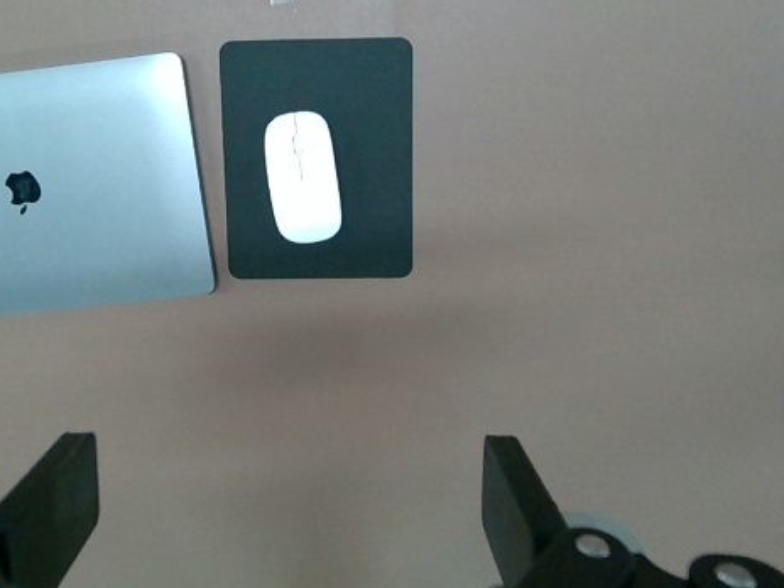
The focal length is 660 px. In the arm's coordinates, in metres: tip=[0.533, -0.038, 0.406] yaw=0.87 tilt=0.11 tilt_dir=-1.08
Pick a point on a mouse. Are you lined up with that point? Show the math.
Mouse: at (299, 154)
Spot straight below the gripper: (340, 186)
Gap right in the picture ≈ -0.034 m
Gap up in the picture ≈ 0.031 m
Picture right, in the arm's axes = (cos(yaw), sin(yaw)) = (cos(0.87), sin(0.87)) = (0.645, 0.764)
Picture up, in the arm's axes = (-sin(yaw), cos(yaw)) = (-0.764, 0.645)
Move = gap right × picture right + gap up × picture up = -0.034 × (0.645, 0.764) + 0.031 × (-0.764, 0.645) = (-0.046, -0.006) m
Goal = tip + move = (0.533, -0.038) + (-0.046, -0.006) = (0.487, -0.044) m
Length of the move = √((-0.046)² + (-0.006)²) = 0.046 m
Lined up (within 0.02 m)? 0.046 ≥ 0.02, so no
